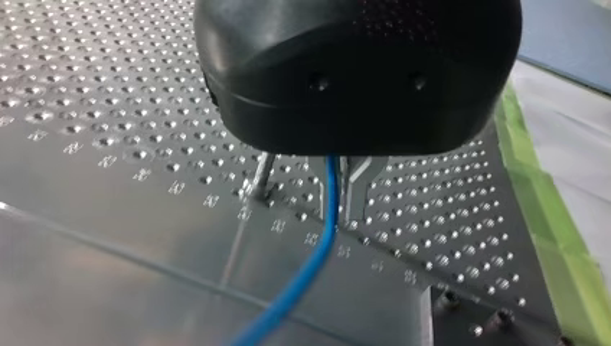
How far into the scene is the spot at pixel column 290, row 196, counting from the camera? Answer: around 268mm
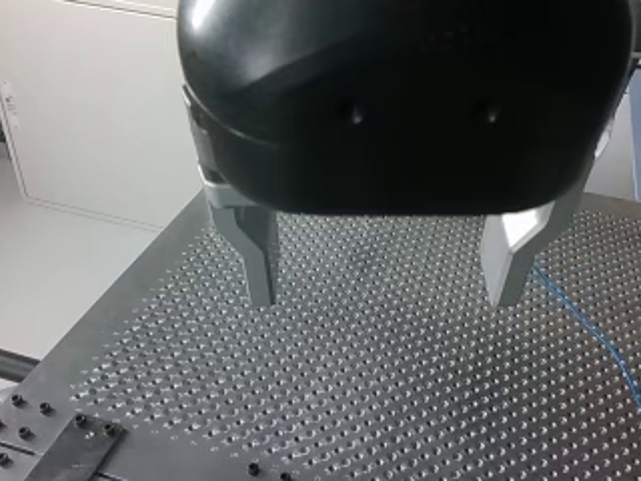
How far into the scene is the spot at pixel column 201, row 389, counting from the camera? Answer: around 621mm
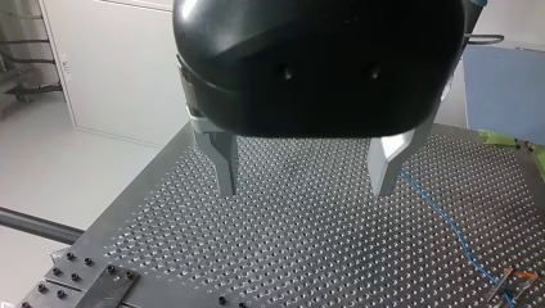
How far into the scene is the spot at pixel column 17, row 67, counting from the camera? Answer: around 2133mm
